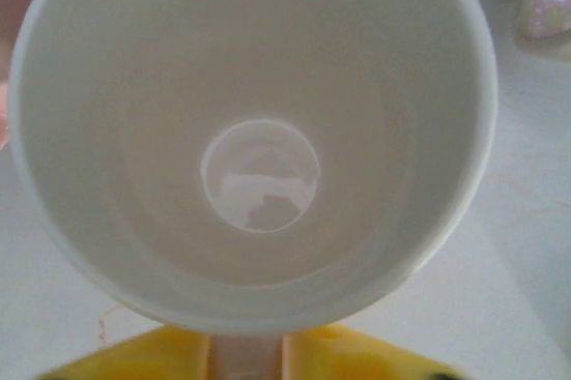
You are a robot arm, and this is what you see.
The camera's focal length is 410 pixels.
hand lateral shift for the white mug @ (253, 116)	right 2 millimetres
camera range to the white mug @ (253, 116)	143 millimetres
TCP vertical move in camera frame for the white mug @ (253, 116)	up
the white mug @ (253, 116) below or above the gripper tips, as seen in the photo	above
